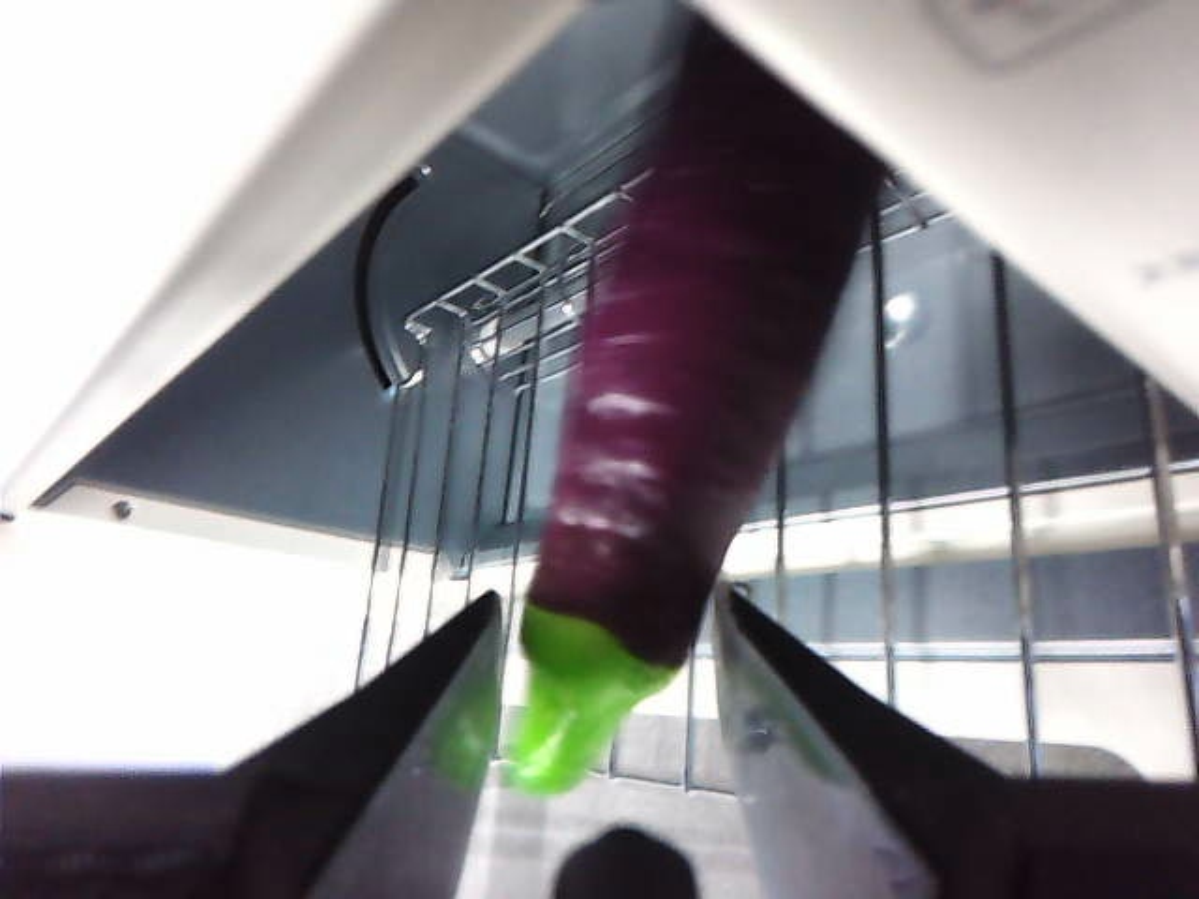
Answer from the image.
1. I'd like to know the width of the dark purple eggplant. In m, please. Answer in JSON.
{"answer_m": 0.031}
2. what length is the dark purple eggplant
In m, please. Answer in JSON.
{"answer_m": 0.103}
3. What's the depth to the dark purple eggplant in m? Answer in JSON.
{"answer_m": 0.114}
